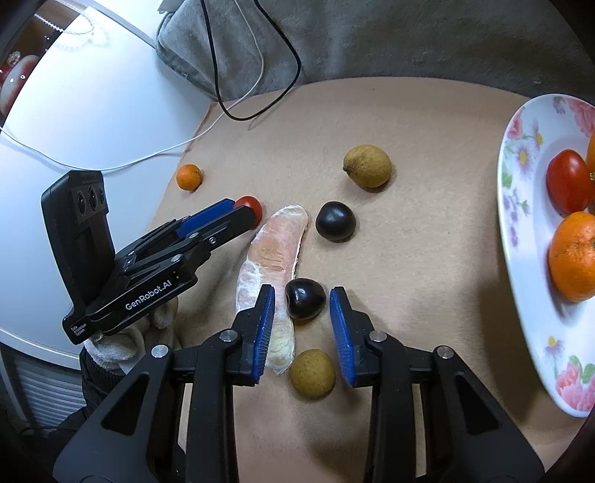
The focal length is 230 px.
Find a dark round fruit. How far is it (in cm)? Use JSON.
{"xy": [335, 220], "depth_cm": 13.0}
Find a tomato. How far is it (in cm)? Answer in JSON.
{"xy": [255, 207], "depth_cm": 18.1}
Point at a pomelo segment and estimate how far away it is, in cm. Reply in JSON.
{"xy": [271, 260], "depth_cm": 14.7}
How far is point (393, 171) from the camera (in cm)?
13.5
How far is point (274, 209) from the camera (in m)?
0.18
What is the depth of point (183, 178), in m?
0.27
